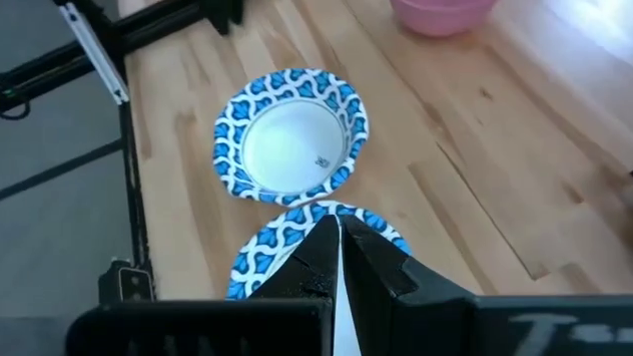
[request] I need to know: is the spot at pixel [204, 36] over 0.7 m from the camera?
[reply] No.
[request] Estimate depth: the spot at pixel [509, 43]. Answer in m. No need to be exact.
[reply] 0.41 m.
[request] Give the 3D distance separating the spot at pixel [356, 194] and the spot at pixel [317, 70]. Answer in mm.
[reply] 157 mm.
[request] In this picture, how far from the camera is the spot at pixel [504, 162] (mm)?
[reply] 350 mm.
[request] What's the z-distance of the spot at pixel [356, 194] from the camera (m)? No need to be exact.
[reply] 0.37 m.
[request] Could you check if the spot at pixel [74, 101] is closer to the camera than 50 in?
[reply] No.
